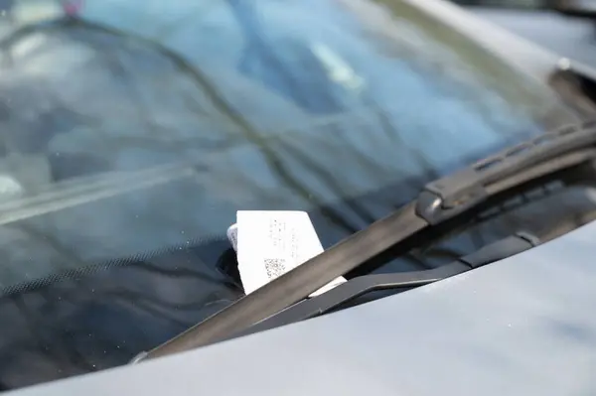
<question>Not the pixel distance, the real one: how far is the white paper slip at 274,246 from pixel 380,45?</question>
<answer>approximately 43.1 cm</answer>
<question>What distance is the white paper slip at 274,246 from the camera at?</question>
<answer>approximately 105.4 cm</answer>
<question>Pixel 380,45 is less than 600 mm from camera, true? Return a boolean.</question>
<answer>false</answer>
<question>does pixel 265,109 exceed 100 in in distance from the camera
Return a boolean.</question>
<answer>false</answer>
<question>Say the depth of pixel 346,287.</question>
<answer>approximately 101.3 cm</answer>
